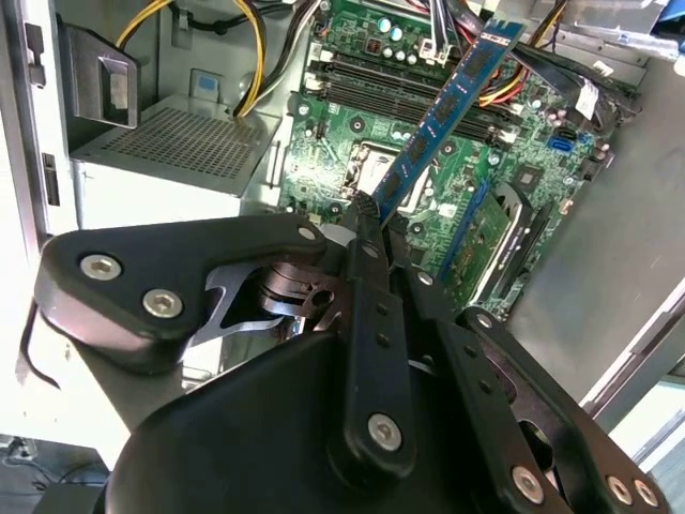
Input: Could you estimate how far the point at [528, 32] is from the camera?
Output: about 29.6cm
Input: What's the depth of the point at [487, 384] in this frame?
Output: about 8.6cm
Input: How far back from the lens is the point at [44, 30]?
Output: about 16.4cm
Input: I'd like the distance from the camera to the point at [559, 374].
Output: about 33.6cm
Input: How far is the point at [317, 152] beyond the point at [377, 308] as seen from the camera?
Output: about 24.7cm
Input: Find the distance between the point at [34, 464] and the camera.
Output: about 216.2cm
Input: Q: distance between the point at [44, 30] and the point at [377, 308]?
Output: about 17.4cm
